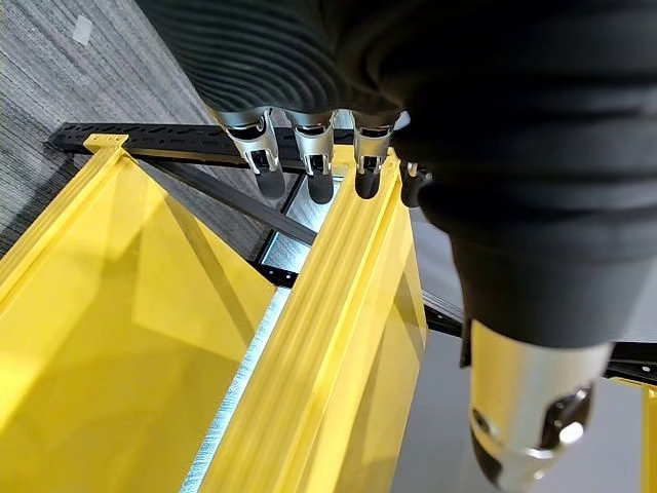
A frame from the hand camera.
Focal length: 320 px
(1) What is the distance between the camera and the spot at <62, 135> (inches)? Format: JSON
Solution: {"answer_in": 21.6}
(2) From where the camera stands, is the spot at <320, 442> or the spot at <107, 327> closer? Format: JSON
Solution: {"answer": "spot at <320, 442>"}
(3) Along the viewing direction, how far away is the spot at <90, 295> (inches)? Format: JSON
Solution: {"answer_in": 17.0}
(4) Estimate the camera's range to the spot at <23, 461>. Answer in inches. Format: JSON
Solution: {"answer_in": 14.7}
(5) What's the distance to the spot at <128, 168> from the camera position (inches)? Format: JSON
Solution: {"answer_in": 18.2}
